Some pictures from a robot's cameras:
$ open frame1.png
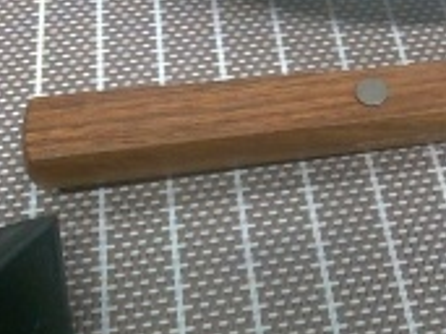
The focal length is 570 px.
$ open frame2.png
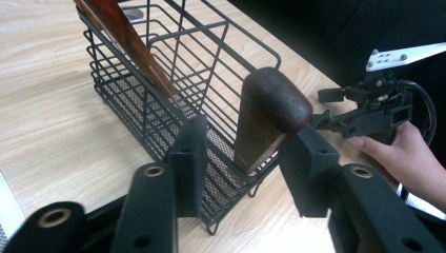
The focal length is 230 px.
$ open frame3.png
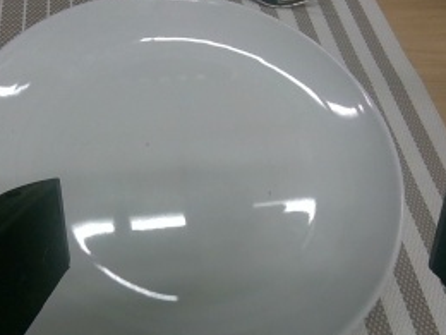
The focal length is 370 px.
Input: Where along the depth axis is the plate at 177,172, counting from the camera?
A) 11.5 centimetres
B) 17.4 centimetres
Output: B) 17.4 centimetres
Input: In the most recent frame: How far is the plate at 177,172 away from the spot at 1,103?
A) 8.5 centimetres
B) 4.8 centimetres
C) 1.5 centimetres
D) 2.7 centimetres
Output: A) 8.5 centimetres
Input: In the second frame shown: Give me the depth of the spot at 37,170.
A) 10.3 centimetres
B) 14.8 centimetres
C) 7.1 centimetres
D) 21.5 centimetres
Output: D) 21.5 centimetres
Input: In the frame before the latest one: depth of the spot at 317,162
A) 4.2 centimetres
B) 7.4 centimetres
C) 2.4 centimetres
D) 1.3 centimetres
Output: B) 7.4 centimetres
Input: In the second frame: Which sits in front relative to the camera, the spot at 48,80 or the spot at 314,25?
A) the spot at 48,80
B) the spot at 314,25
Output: A) the spot at 48,80
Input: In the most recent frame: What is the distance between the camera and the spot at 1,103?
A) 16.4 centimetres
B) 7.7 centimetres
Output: A) 16.4 centimetres
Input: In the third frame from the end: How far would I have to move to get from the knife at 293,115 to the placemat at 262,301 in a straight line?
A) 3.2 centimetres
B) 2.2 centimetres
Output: A) 3.2 centimetres
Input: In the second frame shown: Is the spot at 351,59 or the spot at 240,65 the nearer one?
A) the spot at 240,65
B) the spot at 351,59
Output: A) the spot at 240,65
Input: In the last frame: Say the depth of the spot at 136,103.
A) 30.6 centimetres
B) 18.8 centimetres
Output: B) 18.8 centimetres
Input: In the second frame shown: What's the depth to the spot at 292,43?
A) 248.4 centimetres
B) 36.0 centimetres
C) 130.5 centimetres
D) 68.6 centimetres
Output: C) 130.5 centimetres
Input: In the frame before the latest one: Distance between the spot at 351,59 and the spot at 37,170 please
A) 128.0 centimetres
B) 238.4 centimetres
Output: A) 128.0 centimetres
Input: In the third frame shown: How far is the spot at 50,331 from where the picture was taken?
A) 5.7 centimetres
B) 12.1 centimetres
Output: B) 12.1 centimetres
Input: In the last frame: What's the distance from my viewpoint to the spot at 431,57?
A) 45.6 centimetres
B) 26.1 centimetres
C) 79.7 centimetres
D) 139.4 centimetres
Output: B) 26.1 centimetres
